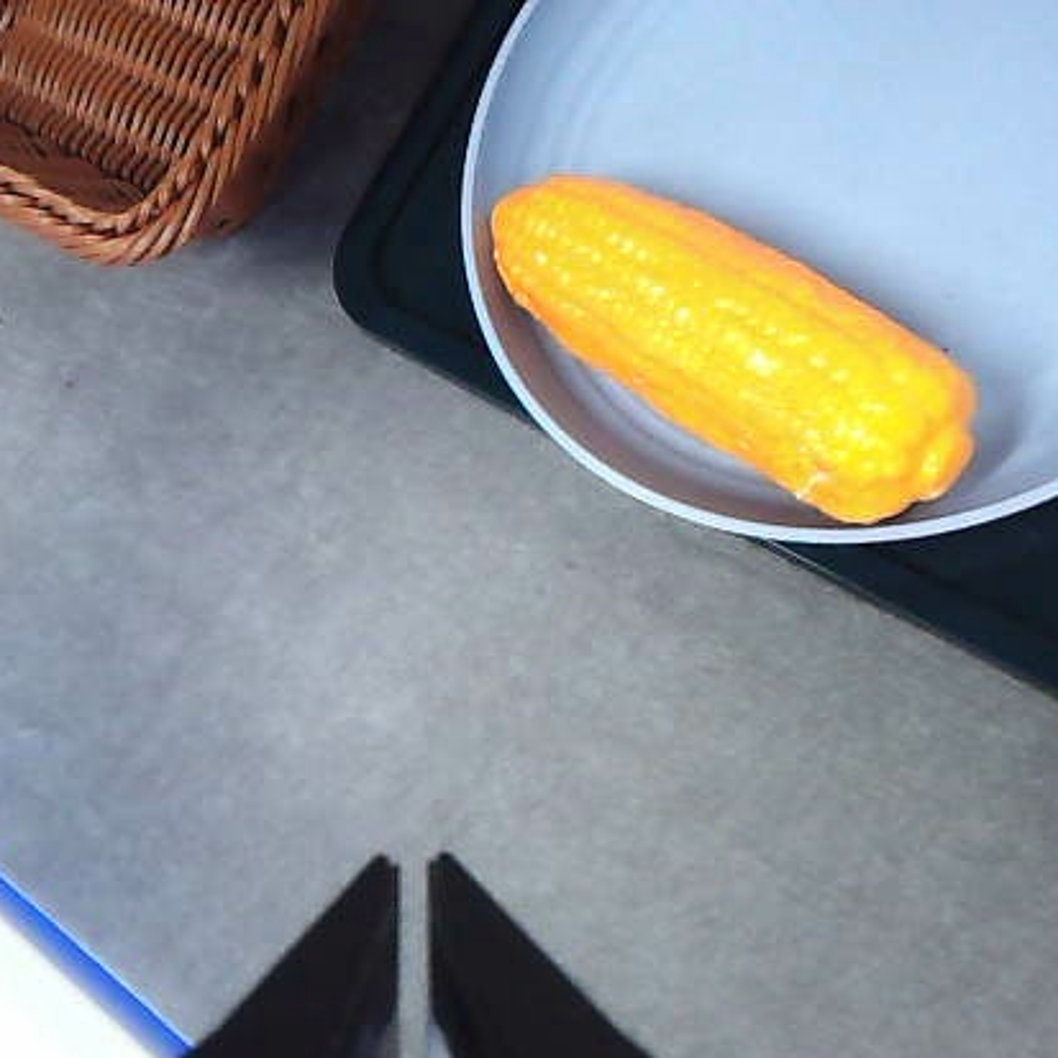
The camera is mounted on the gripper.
Input: Suppose the yellow-orange corn moved straight down the image without any sideways drift. Would it end up in the right half of the frame?
Output: yes
Input: Moving the yellow-orange corn away from the photo's centre by pulling: which side is the puller on, right or left?
Output: right
Input: Would the brown wicker basket at (x=67, y=90) be right of centre in a horizontally flipped copy of this image?
Output: yes
